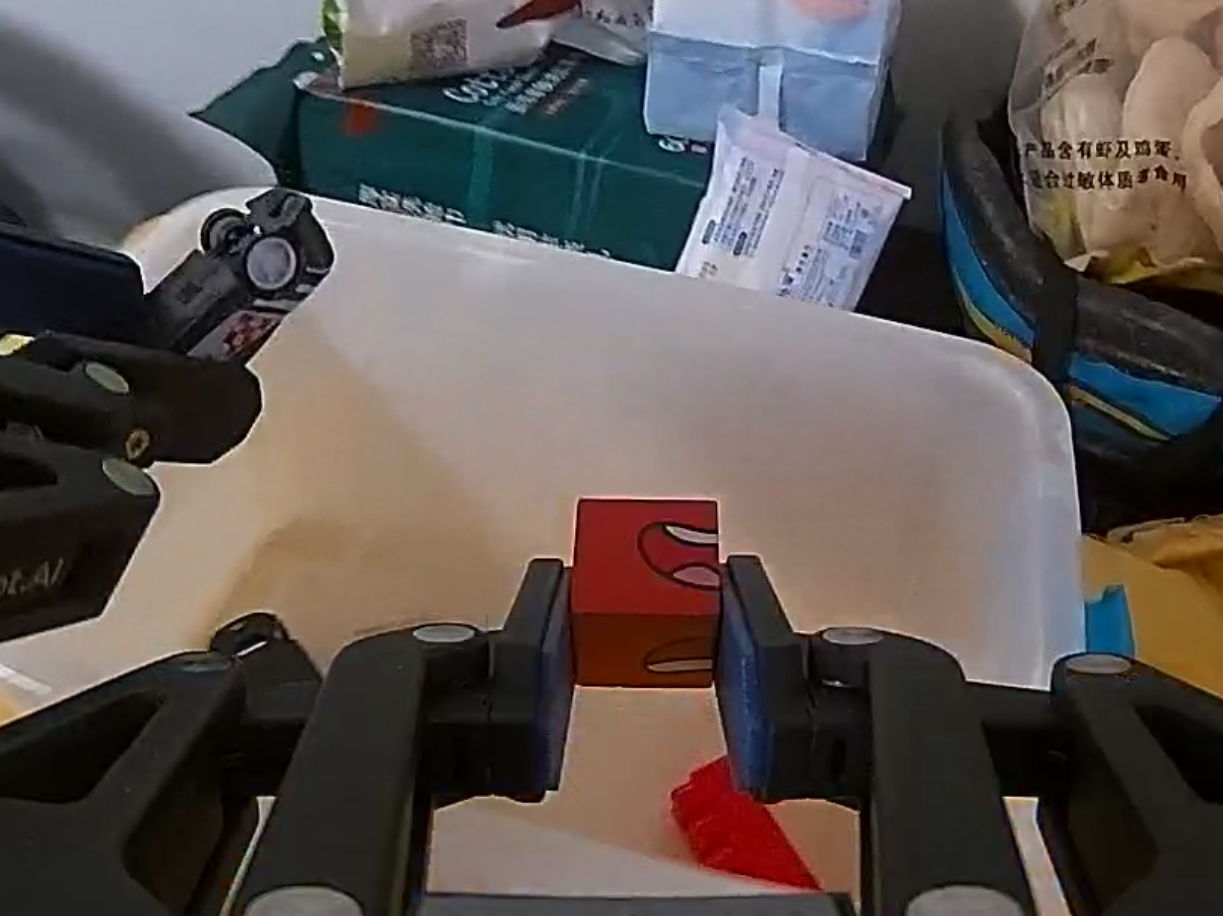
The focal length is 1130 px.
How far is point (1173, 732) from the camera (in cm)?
7.5
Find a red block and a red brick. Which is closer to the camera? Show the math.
Red block: pixel (645, 589), depth ≈ 13.0 cm
Red brick: pixel (743, 827), depth ≈ 29.8 cm
Depths: 13.0 < 29.8
Closer to the camera: red block
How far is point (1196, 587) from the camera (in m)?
0.36
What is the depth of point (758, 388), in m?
0.32
